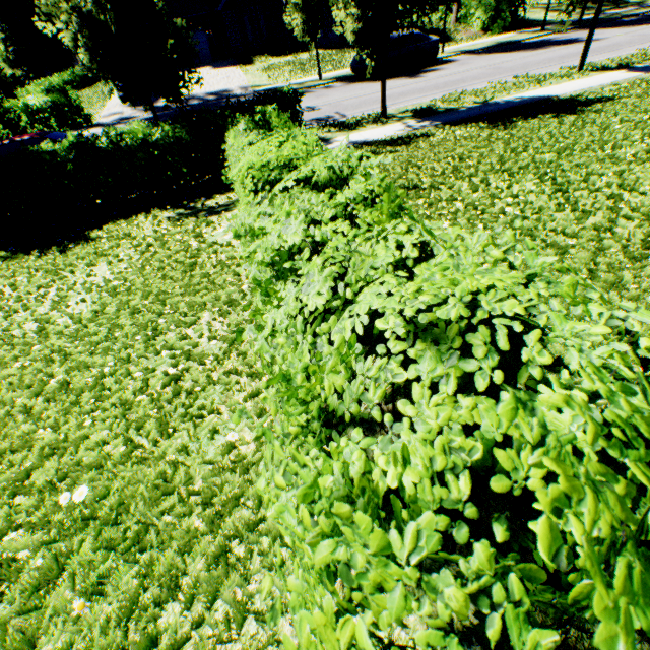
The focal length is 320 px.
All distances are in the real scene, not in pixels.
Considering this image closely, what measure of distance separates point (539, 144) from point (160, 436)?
28.6 feet

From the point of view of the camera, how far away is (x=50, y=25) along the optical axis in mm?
7723

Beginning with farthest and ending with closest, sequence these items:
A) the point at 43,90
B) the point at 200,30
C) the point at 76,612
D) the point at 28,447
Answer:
the point at 43,90 > the point at 200,30 > the point at 28,447 > the point at 76,612

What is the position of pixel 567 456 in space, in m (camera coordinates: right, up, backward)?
(0.45, -0.24, -0.60)

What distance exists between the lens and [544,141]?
7.14 m

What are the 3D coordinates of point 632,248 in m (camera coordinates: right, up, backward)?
(3.25, 0.81, -3.44)

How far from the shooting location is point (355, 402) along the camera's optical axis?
43.9 inches

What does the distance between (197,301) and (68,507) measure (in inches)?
98.9

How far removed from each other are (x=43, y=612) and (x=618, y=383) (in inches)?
93.1

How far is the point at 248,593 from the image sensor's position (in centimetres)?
147

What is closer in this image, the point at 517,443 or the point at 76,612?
the point at 517,443

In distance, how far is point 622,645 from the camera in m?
0.44

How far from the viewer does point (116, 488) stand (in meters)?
1.88

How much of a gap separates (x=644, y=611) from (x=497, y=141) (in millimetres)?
9600

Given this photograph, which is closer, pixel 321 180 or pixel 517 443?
pixel 517 443

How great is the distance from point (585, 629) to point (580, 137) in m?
8.71

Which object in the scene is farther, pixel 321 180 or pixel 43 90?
pixel 43 90

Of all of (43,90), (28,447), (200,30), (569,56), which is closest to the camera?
(28,447)

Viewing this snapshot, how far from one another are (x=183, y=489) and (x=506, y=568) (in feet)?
6.59

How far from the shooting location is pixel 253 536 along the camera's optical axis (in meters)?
1.69

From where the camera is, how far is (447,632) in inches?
54.0

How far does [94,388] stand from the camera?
10.3 feet

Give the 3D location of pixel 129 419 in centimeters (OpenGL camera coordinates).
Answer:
(-164, -80, -273)
